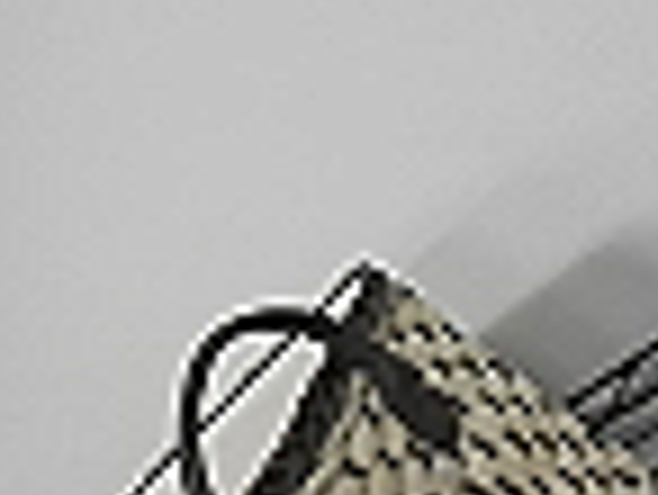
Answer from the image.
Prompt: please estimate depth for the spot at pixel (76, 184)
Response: Roughly 62.1 centimeters.

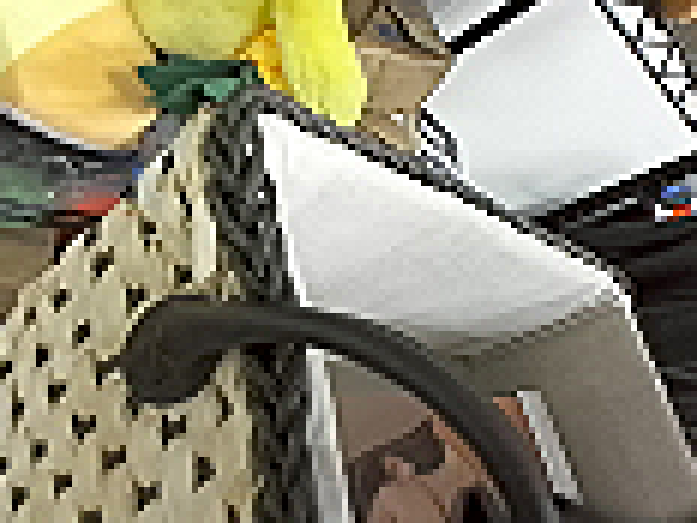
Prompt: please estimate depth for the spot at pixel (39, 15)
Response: Roughly 36.5 centimeters.

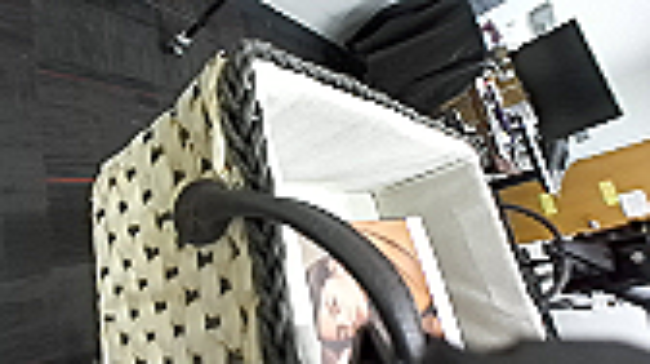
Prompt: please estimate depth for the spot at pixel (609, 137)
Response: Roughly 359.8 centimeters.

